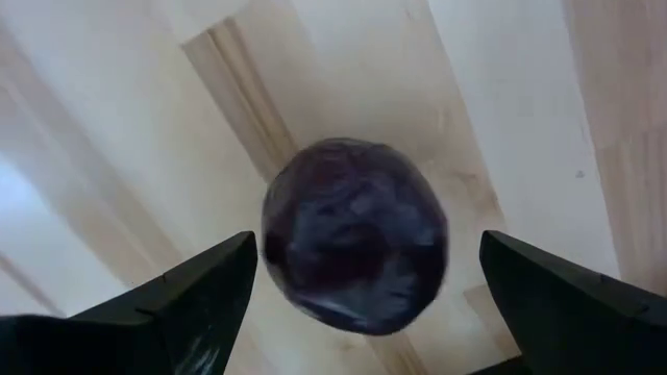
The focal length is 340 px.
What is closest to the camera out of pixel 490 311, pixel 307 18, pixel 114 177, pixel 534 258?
pixel 534 258

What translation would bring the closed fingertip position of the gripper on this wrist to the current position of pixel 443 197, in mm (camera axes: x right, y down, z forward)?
(35, -15, 40)

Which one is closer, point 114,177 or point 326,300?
point 326,300

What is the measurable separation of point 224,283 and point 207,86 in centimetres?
8.2

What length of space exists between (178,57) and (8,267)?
0.440 ft

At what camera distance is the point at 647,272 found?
0.166m

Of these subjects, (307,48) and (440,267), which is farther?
(307,48)

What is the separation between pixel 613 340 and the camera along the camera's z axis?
0.200ft

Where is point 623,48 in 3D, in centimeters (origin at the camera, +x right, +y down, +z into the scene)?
(10.7, -5.3, 12.7)

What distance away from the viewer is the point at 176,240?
0.155 m

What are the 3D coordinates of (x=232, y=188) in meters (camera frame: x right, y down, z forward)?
(-0.046, -0.001, 0.146)

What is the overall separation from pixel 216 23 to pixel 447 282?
15.1cm

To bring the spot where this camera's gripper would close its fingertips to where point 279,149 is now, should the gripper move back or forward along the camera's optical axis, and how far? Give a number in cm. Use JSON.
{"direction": "forward", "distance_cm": 3.0}

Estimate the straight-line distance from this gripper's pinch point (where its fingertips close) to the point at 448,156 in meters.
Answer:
0.058

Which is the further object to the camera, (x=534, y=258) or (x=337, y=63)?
(x=337, y=63)

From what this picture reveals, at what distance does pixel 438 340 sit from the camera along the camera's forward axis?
181 mm

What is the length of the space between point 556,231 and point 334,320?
0.389 ft

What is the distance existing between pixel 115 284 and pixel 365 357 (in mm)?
134

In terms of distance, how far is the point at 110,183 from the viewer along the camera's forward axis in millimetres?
144

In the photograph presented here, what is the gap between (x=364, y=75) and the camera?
12.9cm

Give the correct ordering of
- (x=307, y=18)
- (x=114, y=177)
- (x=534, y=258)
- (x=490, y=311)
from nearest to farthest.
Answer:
(x=534, y=258) → (x=307, y=18) → (x=114, y=177) → (x=490, y=311)

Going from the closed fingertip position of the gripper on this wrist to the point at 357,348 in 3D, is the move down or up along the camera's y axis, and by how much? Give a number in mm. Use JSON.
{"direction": "down", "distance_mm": 67}

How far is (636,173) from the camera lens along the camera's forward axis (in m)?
0.146

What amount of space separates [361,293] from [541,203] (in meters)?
0.103

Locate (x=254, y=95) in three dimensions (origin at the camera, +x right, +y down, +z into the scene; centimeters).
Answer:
(-3.3, -3.6, 13.1)

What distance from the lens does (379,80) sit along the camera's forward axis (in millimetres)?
130

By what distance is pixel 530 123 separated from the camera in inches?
5.39
